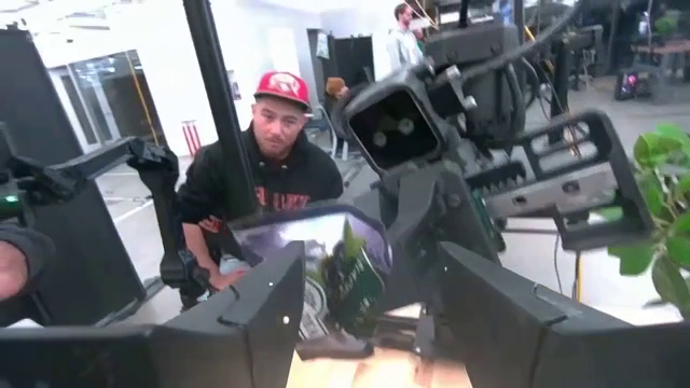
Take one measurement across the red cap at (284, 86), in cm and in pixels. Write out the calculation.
Physical size ≈ 13.3 cm
Edge pixels: (260, 81), (309, 93)
Size in the image = √((309 − 260)² + (93 − 81)²) = 50 px
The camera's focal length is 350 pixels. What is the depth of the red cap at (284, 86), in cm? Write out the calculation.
Distance = focal length × physical size / size in the image = 350 × 13.3 / 50 = 93.1 cm
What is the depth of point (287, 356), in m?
0.08
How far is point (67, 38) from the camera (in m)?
4.16
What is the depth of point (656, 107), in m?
4.43
